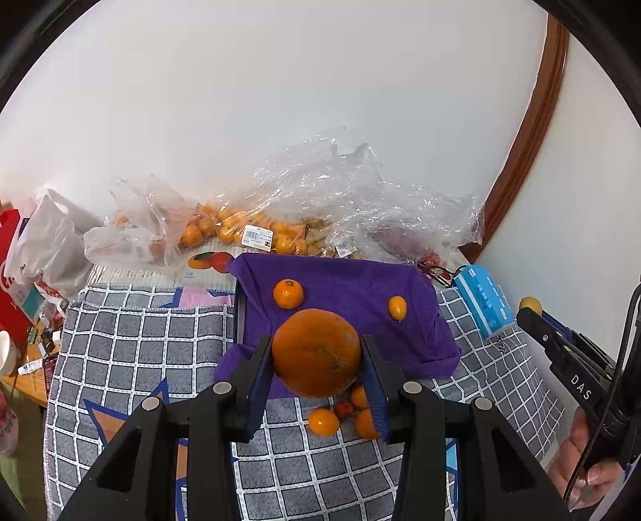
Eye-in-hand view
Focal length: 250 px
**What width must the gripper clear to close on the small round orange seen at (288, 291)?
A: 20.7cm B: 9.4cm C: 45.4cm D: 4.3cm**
D

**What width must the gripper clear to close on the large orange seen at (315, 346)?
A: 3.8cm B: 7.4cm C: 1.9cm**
A

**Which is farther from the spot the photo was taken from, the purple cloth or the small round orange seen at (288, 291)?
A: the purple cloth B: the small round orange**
A

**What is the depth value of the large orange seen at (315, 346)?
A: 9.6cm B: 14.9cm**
A

